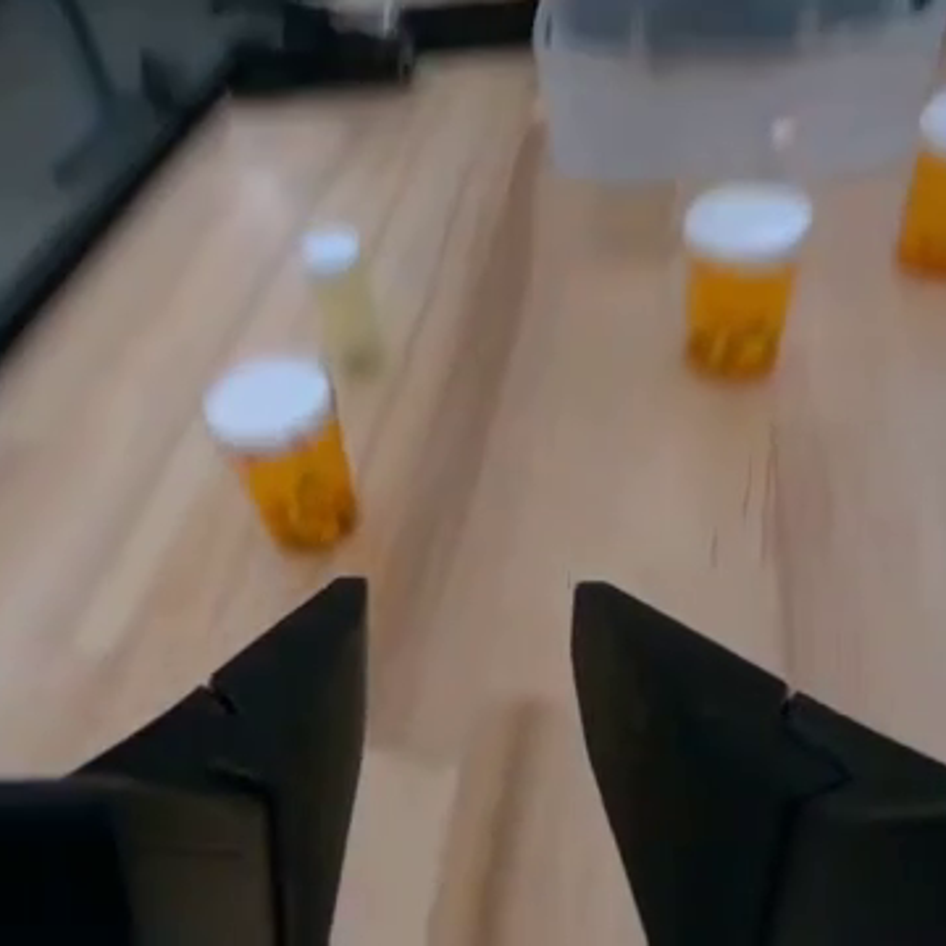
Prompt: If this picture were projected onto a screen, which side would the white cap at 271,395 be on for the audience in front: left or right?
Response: left

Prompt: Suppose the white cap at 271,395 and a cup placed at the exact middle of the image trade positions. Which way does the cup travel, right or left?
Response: left

